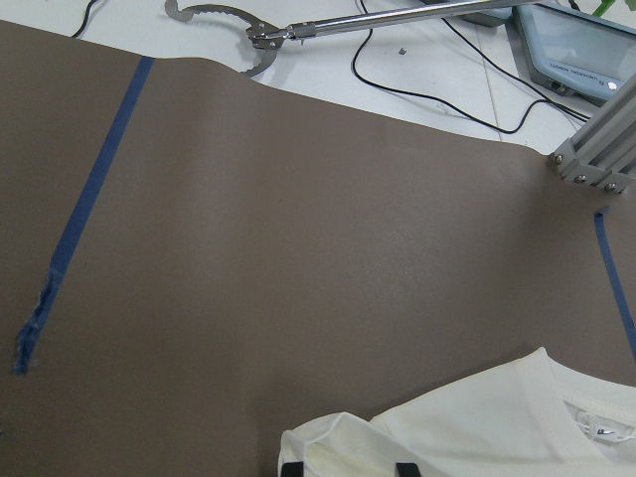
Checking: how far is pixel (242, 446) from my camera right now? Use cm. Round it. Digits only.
24
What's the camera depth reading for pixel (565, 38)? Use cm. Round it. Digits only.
75
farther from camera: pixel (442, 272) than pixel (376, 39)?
No
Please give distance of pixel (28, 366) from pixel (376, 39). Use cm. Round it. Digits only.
60
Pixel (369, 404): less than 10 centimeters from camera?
No
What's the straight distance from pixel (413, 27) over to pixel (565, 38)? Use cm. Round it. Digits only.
26
